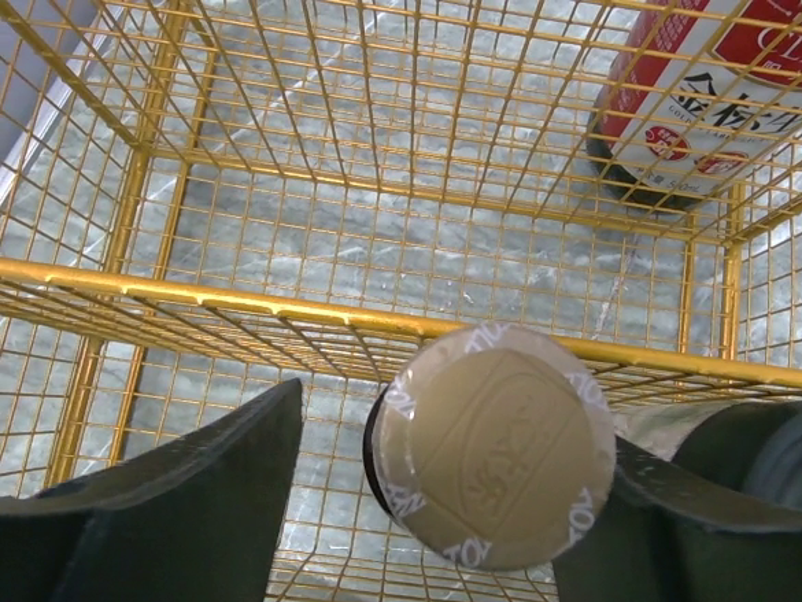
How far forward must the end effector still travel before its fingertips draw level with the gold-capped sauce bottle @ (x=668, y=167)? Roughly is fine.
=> 3 inches ahead.
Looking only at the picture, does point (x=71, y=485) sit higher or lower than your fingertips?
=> In the picture, point (x=71, y=485) appears lower than the fingertips.
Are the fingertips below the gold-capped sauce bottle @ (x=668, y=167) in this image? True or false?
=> True.
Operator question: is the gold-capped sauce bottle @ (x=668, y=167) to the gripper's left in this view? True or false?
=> False.
